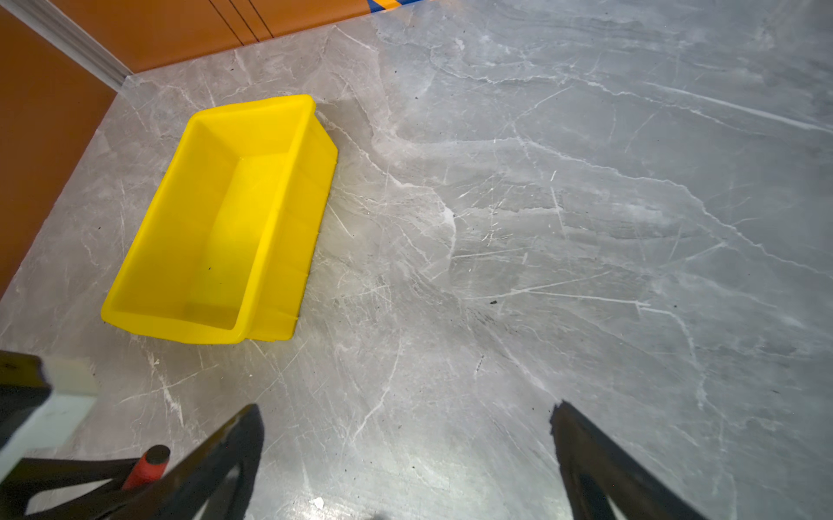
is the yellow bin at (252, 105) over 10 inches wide no
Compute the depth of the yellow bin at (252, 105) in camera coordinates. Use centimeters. 33.2
